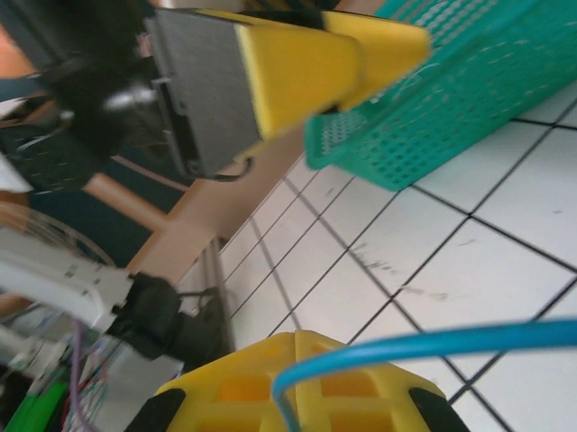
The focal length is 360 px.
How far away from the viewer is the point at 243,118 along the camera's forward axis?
0.393 ft

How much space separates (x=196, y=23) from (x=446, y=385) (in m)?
0.259

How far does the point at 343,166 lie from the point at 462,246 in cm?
13.3

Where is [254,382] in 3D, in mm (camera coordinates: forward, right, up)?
(71, -7, -33)

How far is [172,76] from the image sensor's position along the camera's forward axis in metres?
0.134

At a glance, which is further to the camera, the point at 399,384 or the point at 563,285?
the point at 563,285

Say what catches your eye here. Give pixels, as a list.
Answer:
- blue cable [433,342]

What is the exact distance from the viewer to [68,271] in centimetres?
40.1

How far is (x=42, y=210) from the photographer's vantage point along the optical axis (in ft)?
2.089

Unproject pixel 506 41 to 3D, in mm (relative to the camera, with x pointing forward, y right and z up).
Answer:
(265, 164, 134)

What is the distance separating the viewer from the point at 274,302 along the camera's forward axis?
463mm

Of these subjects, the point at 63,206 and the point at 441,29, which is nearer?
the point at 441,29

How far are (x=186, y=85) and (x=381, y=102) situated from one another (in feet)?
1.445

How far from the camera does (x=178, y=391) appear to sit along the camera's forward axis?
2.49 inches

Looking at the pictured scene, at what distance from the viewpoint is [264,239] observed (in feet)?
1.934

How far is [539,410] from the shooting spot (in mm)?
198

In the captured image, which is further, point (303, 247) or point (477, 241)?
point (303, 247)

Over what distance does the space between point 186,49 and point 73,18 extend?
4.55 inches
